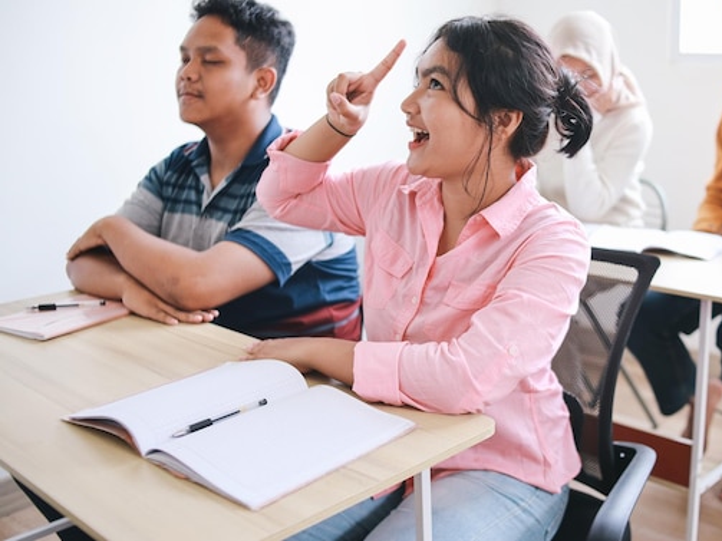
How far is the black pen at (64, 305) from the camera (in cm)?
181.1
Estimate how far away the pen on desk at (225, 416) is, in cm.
114.9
